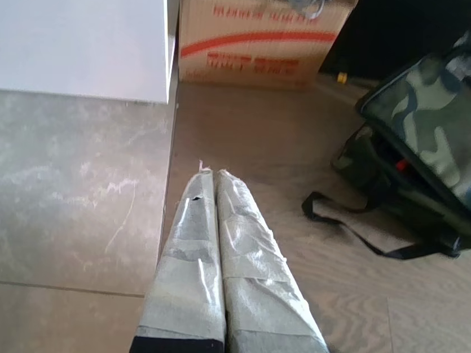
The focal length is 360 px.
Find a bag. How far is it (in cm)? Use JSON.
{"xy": [438, 161], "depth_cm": 60.3}
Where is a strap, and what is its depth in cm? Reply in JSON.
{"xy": [418, 250], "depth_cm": 64.9}
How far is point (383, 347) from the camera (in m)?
0.647
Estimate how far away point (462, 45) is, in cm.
83.0
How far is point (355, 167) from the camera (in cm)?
71.0
